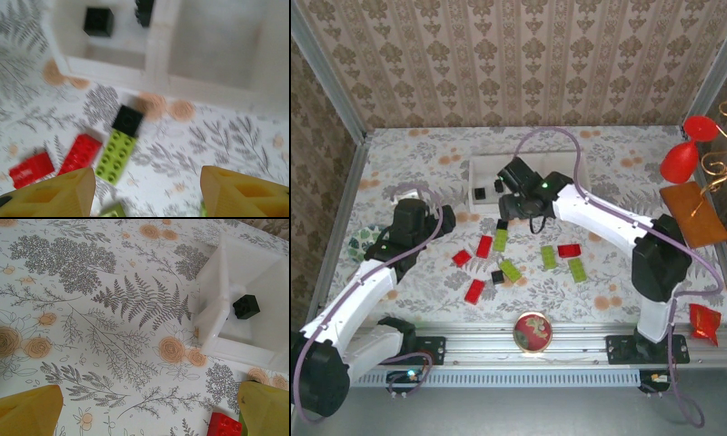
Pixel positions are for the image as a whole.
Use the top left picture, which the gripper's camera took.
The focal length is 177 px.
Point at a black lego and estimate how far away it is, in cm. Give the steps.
Pixel: (127, 120)
Edges: (123, 132), (133, 109)
Apparent span = √((133 - 123)² + (132 - 109)²) = 25 px
True span ≈ 3.1 cm
Distance from the camera = focal length · true span / apparent span = 177 · 3.1 / 25 = 21.9 cm
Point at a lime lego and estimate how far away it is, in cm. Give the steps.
Pixel: (116, 156)
Edges: (104, 179), (125, 134)
Apparent span = √((125 - 104)² + (179 - 134)²) = 50 px
True span ≈ 6.2 cm
Distance from the camera = focal length · true span / apparent span = 177 · 6.2 / 50 = 21.9 cm
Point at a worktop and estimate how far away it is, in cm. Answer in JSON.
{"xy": [225, 136], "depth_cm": 21.8}
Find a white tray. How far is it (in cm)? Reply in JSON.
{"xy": [155, 59], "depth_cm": 16.8}
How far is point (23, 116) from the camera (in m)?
0.26
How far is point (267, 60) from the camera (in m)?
0.18
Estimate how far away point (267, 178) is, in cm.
20.9
